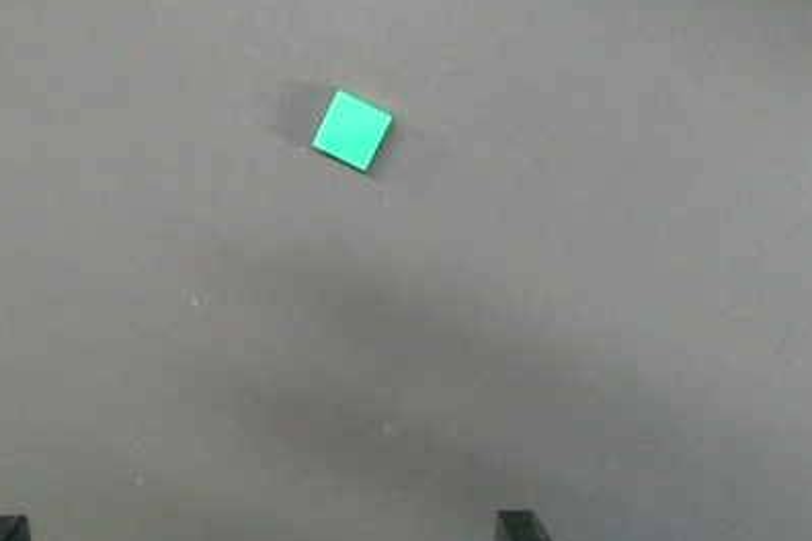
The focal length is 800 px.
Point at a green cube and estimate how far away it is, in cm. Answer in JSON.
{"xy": [353, 132], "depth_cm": 47.9}
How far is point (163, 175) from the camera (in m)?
0.52
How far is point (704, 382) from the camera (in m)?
0.53
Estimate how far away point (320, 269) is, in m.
0.53
